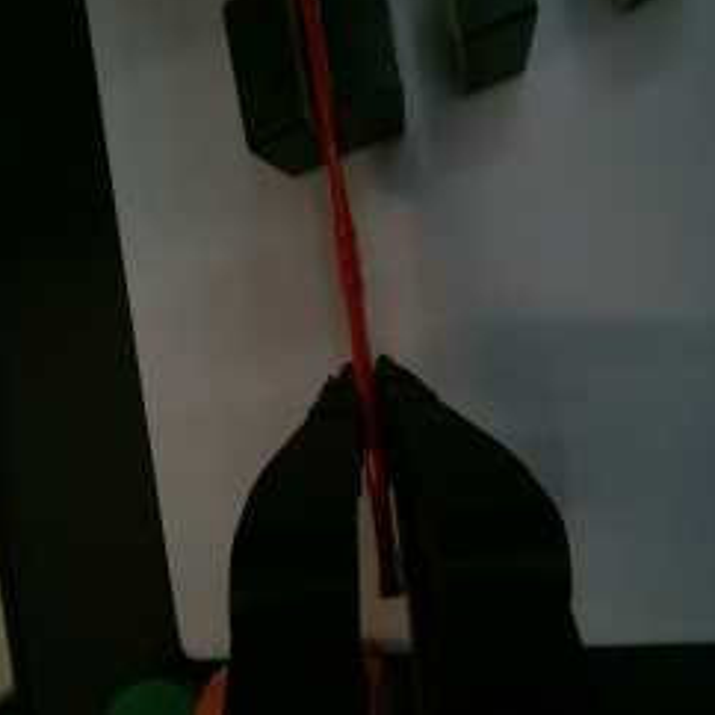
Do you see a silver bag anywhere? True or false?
False.
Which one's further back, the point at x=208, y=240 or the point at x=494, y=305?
point at x=208, y=240
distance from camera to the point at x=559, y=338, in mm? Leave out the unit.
161
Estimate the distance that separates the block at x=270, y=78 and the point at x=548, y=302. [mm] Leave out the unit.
107
